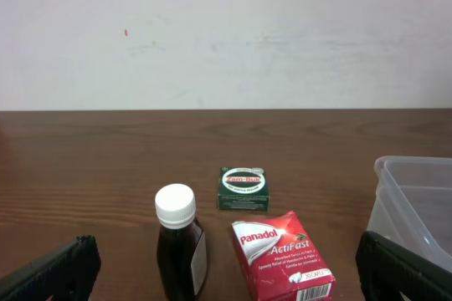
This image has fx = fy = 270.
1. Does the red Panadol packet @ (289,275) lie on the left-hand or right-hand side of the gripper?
right
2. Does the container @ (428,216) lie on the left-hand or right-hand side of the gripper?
right
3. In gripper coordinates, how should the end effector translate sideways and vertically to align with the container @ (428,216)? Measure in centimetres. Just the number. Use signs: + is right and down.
(22.3, 11.8)
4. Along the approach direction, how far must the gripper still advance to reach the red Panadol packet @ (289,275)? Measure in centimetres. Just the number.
8.8
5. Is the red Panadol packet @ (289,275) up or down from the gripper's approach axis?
down
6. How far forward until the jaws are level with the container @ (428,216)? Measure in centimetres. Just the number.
15.7
